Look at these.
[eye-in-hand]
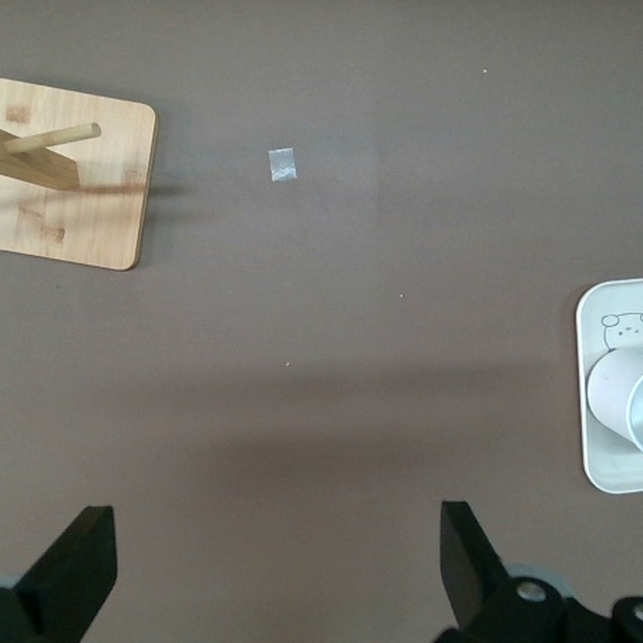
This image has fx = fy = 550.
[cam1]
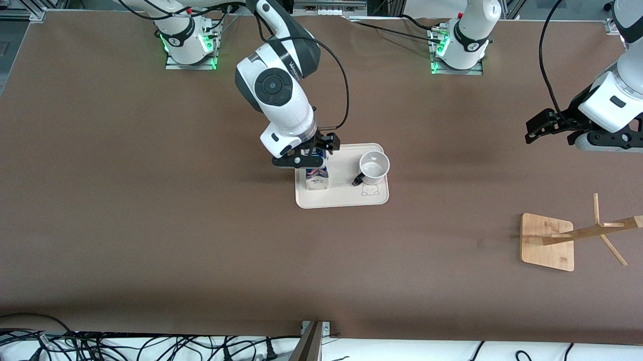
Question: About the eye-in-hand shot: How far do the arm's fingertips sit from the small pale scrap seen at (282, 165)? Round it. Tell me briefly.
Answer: About 0.42 m from the small pale scrap seen at (282, 165).

